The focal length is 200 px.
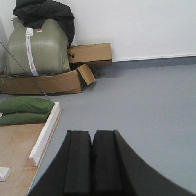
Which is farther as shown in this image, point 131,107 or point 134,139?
point 131,107

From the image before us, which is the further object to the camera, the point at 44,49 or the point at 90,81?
the point at 90,81

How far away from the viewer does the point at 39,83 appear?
1.994m

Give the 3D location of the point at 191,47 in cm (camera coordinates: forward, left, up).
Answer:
(227.2, -103.2, 56.5)

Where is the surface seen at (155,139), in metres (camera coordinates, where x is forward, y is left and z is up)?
(1.384, -0.383, -0.277)

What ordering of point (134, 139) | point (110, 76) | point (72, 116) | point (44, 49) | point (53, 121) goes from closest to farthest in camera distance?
point (134, 139) → point (53, 121) → point (72, 116) → point (44, 49) → point (110, 76)

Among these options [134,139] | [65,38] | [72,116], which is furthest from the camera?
[65,38]

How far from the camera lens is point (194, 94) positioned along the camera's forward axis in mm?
1807

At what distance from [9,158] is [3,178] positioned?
0.184m

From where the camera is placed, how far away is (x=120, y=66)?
8.048 feet

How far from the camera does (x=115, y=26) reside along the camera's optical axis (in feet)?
7.277

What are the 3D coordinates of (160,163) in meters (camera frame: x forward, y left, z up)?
(1.210, -0.364, -0.379)

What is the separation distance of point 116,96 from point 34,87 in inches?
32.87

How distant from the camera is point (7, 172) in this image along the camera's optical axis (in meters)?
1.216

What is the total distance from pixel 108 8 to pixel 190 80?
112.2 cm

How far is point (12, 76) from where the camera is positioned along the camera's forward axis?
194.9 centimetres

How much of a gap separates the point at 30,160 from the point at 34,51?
103.8cm

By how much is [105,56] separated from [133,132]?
0.947 meters

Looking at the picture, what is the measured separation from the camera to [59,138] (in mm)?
1485

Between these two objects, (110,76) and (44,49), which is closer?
(44,49)

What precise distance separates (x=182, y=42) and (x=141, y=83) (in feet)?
2.287

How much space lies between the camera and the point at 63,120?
5.507 feet

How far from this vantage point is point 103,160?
10.7cm
